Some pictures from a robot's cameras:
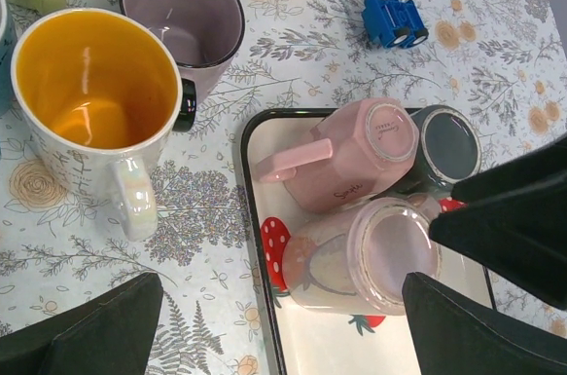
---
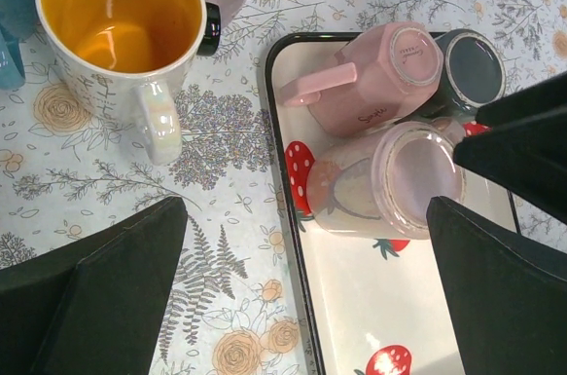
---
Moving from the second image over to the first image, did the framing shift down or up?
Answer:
up
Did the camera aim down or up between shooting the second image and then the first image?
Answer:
up
